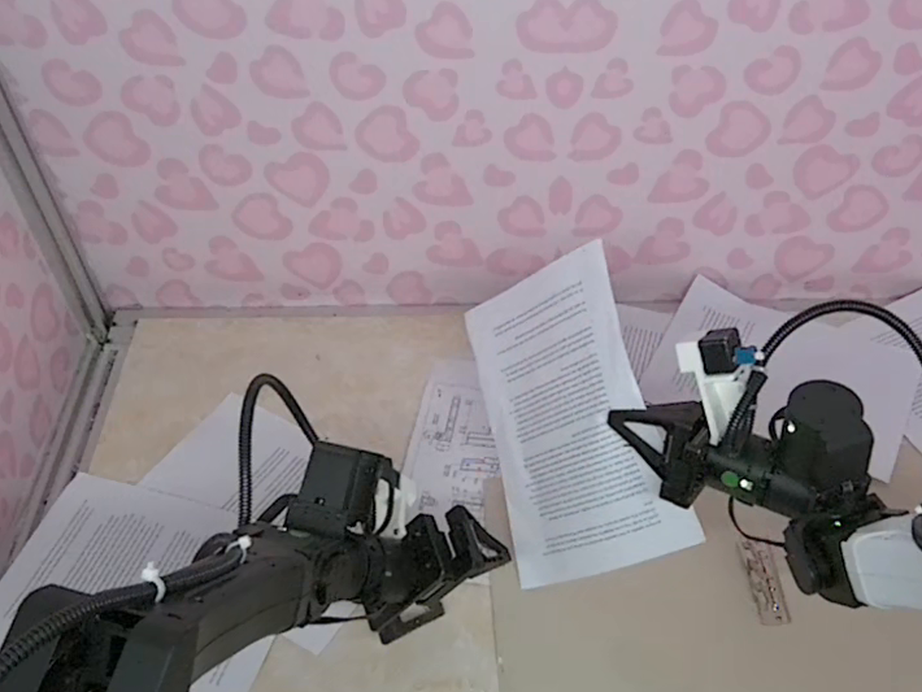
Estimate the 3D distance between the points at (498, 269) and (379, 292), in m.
0.163
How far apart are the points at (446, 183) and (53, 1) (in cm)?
43.6
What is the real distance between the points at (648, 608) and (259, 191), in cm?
64.3
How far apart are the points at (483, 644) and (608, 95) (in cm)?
58.8
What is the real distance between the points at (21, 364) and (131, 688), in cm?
75.5
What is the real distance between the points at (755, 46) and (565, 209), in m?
0.281
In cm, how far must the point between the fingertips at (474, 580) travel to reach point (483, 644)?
6.9
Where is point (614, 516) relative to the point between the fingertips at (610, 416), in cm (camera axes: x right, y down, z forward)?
0.5, 9.3, 1.6
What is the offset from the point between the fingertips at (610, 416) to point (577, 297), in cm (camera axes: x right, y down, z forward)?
-3.0, -10.9, 1.8
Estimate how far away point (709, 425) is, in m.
0.809
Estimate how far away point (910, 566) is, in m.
0.660
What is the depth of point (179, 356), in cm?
119.4
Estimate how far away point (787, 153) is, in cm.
109.6
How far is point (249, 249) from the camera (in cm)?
120.0
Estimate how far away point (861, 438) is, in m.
0.727
